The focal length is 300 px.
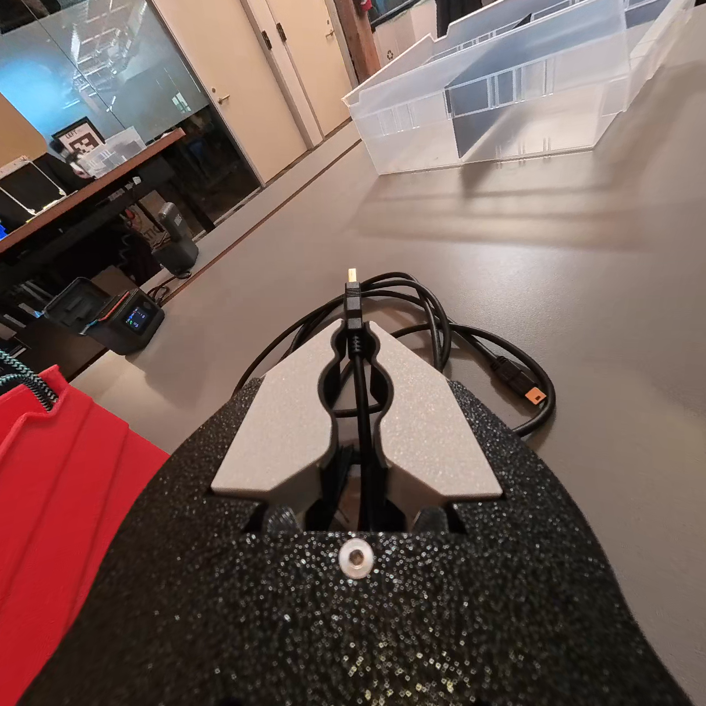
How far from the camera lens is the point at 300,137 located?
4.063 metres

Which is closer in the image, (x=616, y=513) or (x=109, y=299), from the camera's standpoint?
(x=616, y=513)

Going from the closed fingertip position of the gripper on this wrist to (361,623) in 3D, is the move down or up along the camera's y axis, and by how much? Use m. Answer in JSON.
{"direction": "down", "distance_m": 0.054}

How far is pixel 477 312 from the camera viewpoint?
203 mm

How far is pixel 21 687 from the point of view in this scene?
9.5cm

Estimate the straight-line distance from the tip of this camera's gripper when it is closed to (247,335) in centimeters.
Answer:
18.7

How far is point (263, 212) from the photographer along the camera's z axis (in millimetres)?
567

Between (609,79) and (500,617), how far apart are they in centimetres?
36.2

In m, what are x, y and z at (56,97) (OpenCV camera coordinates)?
(-2.535, -2.188, 2.535)

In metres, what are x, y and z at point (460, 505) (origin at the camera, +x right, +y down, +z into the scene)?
(0.023, 0.032, 0.062)

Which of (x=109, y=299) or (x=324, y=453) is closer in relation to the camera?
(x=324, y=453)

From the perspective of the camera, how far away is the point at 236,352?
0.958 ft

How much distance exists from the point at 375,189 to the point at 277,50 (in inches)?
182.85

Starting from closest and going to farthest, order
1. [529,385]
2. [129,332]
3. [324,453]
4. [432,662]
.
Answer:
[432,662] < [324,453] < [529,385] < [129,332]

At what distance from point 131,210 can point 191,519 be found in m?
3.655

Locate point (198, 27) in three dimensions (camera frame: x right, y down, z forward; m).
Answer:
(-1.568, -3.290, 2.996)

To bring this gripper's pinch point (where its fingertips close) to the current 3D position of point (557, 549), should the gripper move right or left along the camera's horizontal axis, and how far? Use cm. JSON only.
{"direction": "right", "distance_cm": 3.8}

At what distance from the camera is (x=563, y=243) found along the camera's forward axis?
0.698 feet

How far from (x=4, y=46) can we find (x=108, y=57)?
0.683 m

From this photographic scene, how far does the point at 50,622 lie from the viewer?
0.109 m

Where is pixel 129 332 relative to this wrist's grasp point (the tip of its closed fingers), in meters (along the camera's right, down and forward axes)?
(-0.277, -0.010, 0.214)

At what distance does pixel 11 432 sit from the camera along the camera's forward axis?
12.6 centimetres

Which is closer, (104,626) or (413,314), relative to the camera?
(104,626)

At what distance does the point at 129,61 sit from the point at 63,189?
267.2 centimetres

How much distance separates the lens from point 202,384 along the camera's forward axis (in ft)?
0.915

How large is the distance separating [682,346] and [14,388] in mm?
347

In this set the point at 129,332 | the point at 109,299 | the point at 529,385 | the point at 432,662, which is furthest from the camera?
the point at 109,299
